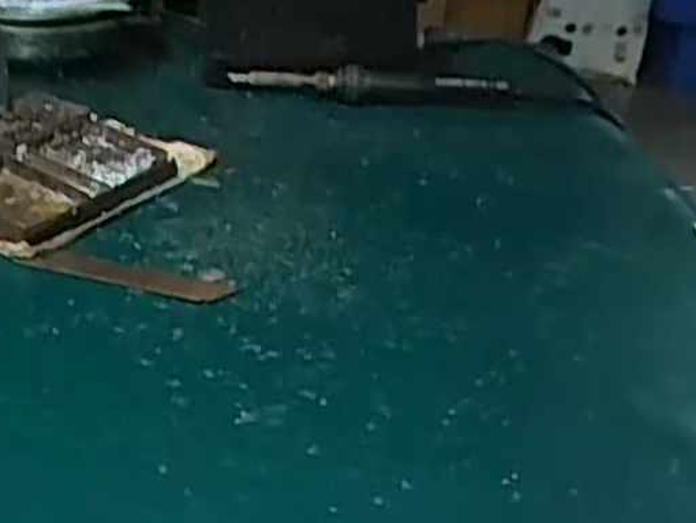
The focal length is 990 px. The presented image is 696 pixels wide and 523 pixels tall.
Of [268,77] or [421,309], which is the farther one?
[268,77]

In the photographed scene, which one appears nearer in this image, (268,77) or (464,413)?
(464,413)

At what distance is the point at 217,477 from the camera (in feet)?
1.092

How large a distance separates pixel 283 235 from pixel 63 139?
5.52 inches

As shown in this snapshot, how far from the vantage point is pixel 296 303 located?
0.435 m

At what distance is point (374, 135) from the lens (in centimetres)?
62.0

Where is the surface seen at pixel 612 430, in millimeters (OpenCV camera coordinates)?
(99, 64, 376)

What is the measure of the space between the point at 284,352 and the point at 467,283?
0.108 meters

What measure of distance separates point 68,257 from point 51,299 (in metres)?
0.033

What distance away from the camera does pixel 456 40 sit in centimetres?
68.7

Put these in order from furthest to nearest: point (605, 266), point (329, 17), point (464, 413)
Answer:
point (329, 17)
point (605, 266)
point (464, 413)

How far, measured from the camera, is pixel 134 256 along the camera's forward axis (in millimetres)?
461

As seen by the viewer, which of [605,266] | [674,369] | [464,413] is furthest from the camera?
[605,266]

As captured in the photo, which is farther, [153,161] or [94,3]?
[94,3]

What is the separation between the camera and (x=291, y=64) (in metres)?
0.671

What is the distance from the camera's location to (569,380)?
406 millimetres

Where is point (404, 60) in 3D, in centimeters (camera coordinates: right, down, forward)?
(3.8, -13.5, 67.9)

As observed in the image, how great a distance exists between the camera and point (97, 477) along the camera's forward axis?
12.77 inches

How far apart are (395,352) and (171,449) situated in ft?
0.362

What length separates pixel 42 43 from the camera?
634 millimetres

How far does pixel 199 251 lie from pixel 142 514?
18.2 cm

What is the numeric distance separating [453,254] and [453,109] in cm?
18.9

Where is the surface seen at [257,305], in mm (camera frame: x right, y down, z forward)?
(-40, 19, 432)
